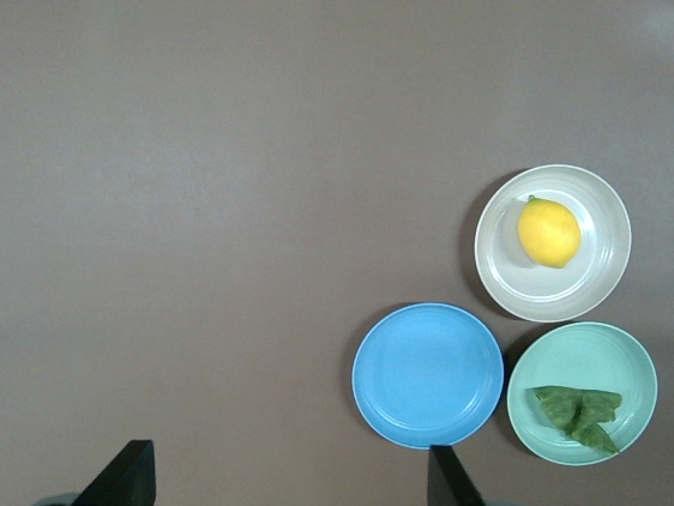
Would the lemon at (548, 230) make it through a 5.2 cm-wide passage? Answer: No
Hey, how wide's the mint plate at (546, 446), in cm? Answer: 19.9
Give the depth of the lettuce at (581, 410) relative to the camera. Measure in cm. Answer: 61.6
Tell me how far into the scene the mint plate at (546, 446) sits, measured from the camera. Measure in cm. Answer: 62.3
